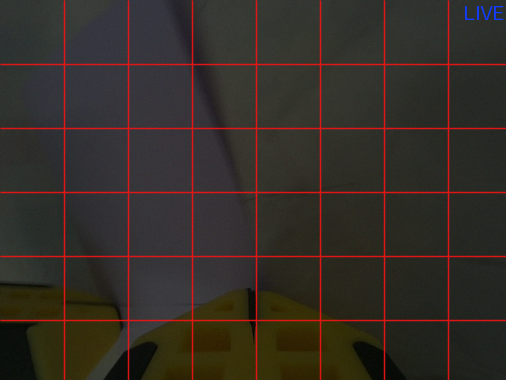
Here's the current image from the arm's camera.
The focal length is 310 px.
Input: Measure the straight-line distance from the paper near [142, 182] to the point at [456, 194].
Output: Around 9.8 centimetres, point to point.
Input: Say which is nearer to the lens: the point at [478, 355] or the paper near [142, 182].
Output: The point at [478, 355], it seems.
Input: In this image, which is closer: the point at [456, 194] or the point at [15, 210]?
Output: That would be the point at [456, 194].
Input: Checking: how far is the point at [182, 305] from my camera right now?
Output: The point at [182, 305] sits about 11.9 centimetres away.
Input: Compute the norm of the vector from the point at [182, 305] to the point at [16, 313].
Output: 6.7 centimetres
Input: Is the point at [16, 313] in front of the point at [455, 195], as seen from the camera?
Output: No
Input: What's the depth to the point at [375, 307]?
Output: Close to 7.7 centimetres.
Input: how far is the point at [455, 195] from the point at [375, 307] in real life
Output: That's roughly 3.3 centimetres.
